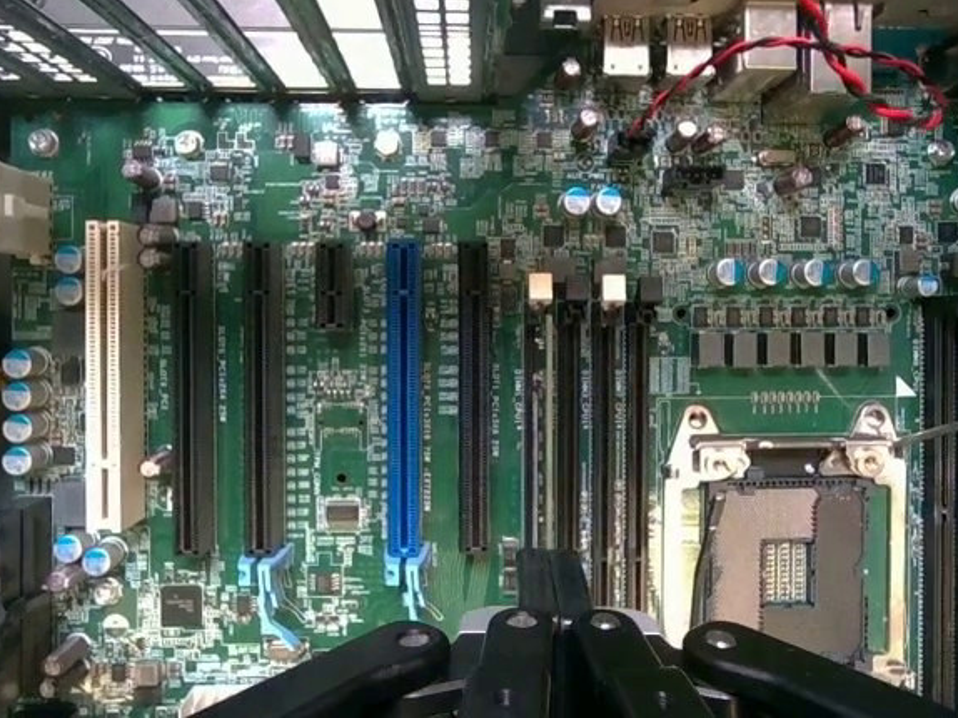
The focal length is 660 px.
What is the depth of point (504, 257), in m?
0.198
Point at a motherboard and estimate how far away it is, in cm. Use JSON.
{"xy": [356, 354], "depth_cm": 19.6}
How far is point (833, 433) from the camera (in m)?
0.202
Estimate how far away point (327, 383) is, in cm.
19.6
